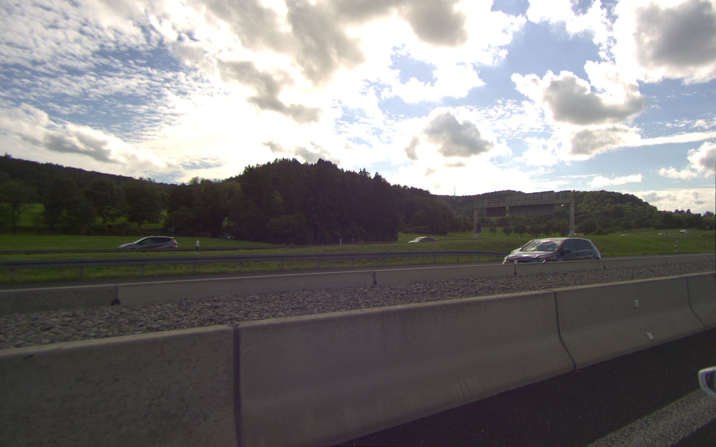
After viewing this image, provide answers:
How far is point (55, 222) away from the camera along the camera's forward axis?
6146 centimetres

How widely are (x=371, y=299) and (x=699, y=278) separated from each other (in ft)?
19.7

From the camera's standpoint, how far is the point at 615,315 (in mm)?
4810

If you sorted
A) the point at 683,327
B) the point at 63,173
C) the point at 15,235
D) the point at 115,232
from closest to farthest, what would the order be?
the point at 683,327 < the point at 15,235 < the point at 63,173 < the point at 115,232

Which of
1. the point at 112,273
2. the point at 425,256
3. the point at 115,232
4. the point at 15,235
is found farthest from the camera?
the point at 115,232

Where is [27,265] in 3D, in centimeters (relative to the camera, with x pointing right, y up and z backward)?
(-1219, -137, -1341)

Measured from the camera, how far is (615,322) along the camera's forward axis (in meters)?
4.80

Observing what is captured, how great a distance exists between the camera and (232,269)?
55.4 feet

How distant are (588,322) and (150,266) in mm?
19183

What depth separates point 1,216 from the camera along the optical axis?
55775 millimetres

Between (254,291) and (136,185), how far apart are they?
87951mm

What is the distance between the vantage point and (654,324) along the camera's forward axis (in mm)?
5138

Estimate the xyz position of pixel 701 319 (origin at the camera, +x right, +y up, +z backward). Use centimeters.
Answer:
(539, -141, -582)

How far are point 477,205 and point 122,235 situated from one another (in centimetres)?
6550

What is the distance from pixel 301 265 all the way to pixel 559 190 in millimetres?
59378

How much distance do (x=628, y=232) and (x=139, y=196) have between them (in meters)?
92.7

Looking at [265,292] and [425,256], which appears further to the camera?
[425,256]

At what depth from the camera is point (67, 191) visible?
209 feet

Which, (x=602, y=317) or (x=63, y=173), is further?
(x=63, y=173)

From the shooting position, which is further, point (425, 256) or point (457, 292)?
point (425, 256)

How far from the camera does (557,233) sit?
4933 centimetres

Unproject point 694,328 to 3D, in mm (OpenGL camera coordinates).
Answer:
(5058, -1499, -5570)

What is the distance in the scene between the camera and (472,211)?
7806 cm
